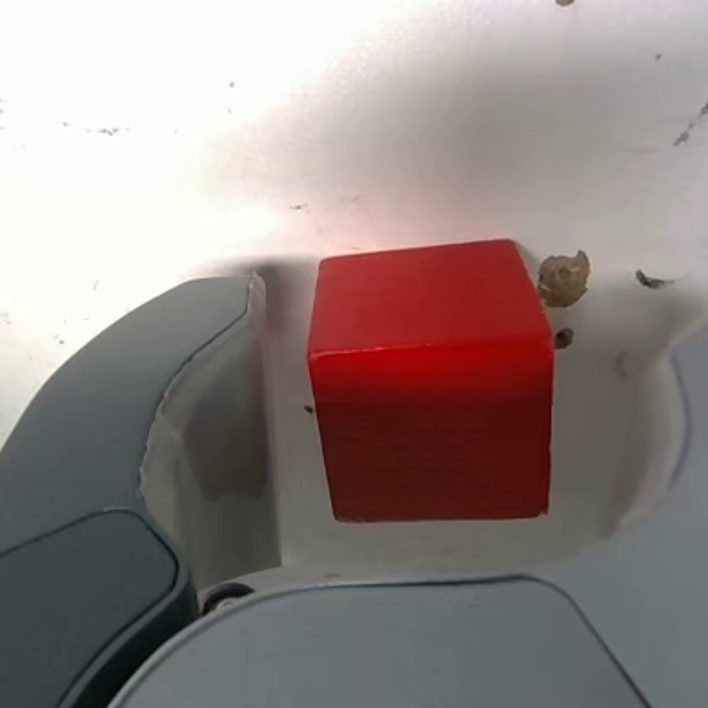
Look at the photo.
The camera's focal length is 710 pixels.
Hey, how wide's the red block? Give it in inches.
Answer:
1.6 inches
